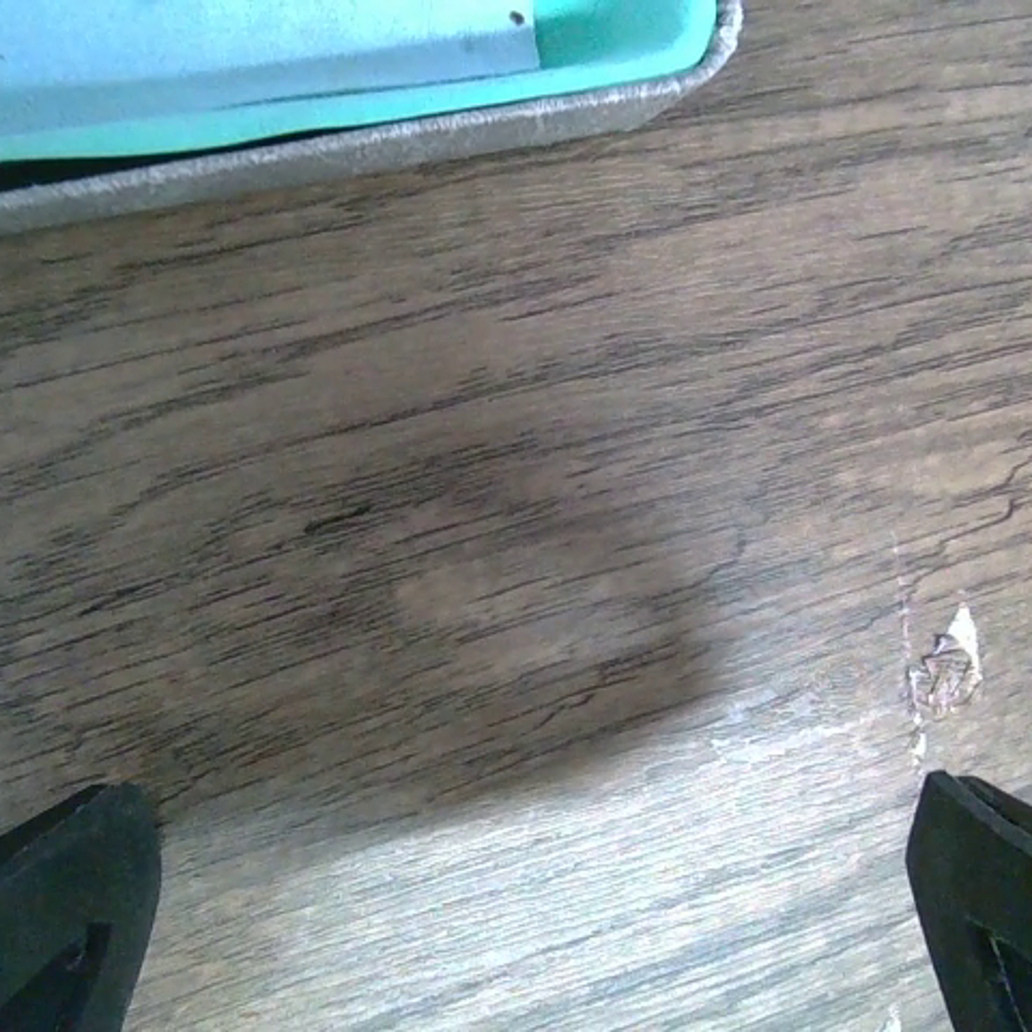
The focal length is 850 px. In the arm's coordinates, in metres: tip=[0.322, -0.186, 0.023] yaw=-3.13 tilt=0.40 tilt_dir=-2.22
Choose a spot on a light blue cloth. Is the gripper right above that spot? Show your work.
Light blue cloth: at (158, 52)
Going straight down, the gripper lands at: (503, 774)
Gap right in the picture ≈ -0.037 m
Gap up in the picture ≈ 0.084 m
Picture right, in the arm's axes = (cos(yaw), sin(yaw)) = (cos(-3.13), sin(-3.13)) = (-1.000, -0.012)
Picture up, in the arm's axes = (-sin(yaw), cos(yaw)) = (0.012, -1.000)
Move = gap right × picture right + gap up × picture up = -0.037 × (-1.000, -0.012) + 0.084 × (0.012, -1.000) = (0.038, -0.084) m
New position = tip + move = (0.322, -0.186) + (0.038, -0.084) = (0.360, -0.270) m
Length of the move = √(0.038² + (-0.084)²) = 0.092 m
Lined up (within 0.02 m)? 0.092 ≥ 0.02, so no
